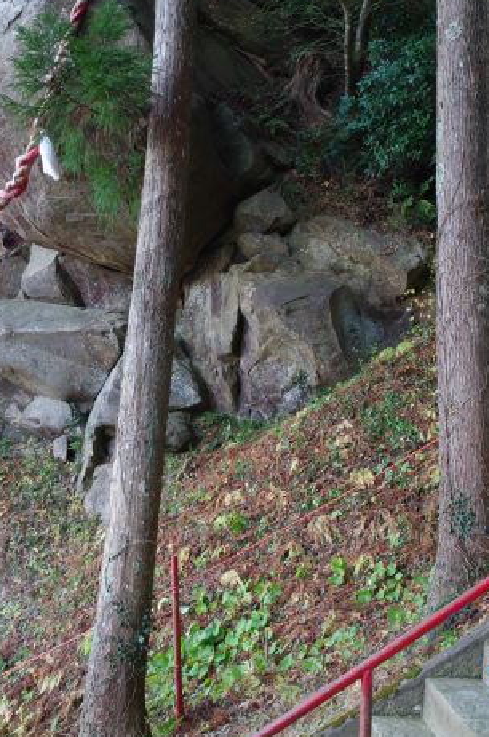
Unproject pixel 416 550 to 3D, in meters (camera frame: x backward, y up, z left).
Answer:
(-6.17, -1.49, -1.40)

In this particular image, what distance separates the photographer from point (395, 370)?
8.42 meters

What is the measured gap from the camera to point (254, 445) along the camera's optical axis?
8852mm

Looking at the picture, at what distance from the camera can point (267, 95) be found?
11037 millimetres

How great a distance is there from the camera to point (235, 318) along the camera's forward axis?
969 cm

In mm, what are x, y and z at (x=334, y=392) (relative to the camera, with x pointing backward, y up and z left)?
(-8713, -276, -1052)

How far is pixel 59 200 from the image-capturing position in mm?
9528

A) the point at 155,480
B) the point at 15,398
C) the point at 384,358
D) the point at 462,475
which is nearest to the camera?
the point at 462,475

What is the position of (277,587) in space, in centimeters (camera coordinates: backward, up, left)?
(-652, -191, -28)

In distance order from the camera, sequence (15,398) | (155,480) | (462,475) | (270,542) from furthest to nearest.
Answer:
(15,398) → (270,542) → (155,480) → (462,475)

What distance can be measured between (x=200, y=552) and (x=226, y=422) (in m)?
2.47

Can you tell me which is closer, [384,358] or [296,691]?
[296,691]

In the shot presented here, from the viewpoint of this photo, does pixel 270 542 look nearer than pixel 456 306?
No

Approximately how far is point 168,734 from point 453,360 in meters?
3.38

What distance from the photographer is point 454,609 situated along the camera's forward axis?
11.0ft

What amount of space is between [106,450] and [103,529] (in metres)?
1.25

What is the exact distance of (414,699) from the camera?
3920 mm

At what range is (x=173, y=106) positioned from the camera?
5.69 metres

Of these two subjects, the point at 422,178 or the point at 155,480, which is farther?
the point at 422,178

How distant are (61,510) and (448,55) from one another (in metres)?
7.41

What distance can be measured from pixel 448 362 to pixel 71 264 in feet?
25.9

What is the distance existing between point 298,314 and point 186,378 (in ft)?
6.03

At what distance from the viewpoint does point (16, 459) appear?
35.6ft
